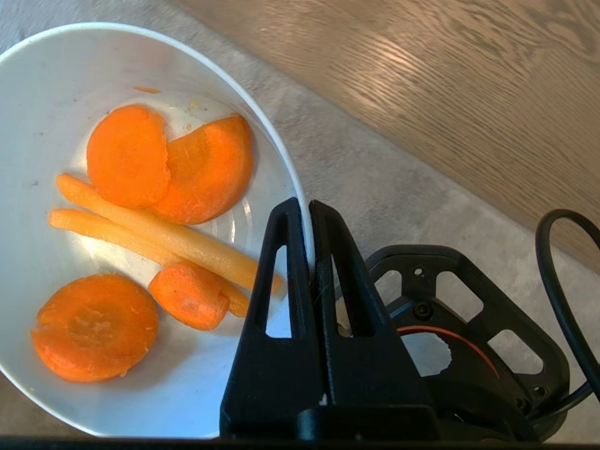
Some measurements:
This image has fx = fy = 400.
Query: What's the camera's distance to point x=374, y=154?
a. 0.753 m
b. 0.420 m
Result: a.
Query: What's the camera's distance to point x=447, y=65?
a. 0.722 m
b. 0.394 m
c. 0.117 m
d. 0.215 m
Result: a.
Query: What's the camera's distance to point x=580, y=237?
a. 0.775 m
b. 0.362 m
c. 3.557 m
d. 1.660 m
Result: a.
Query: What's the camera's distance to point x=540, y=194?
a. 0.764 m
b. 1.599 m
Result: a.
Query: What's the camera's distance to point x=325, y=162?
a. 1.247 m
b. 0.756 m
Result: b.
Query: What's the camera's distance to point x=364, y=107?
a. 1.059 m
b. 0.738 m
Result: b.
